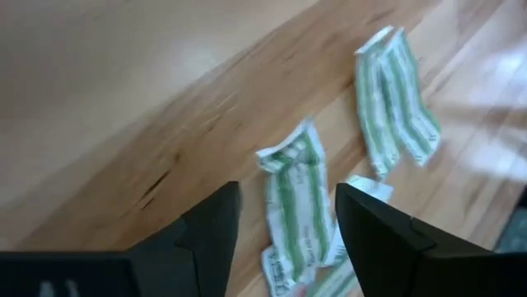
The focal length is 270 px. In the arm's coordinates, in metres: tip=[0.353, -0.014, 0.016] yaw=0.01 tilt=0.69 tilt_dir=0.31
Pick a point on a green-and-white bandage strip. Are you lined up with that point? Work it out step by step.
Green-and-white bandage strip: at (293, 161)
Where the gripper would land if lowered straight down: (265, 188)
Gap right in the picture ≈ 0.014 m
Gap up in the picture ≈ 0.012 m
Picture right, in the arm's axes = (cos(yaw), sin(yaw)) = (cos(0.01), sin(0.01)) = (1.000, 0.010)
Picture up, in the arm's axes = (-sin(yaw), cos(yaw)) = (-0.010, 1.000)
Move = gap right · picture right + gap up · picture up = 0.014 · (1.000, 0.010) + 0.012 · (-0.010, 1.000) = (0.014, 0.012) m
New position = tip + move = (0.353, -0.014) + (0.014, 0.012) = (0.367, -0.002) m
Distance to move = √(0.014² + 0.012²) = 0.018 m
Lined up (within 0.02 m)? 0.018 < 0.02, so yes
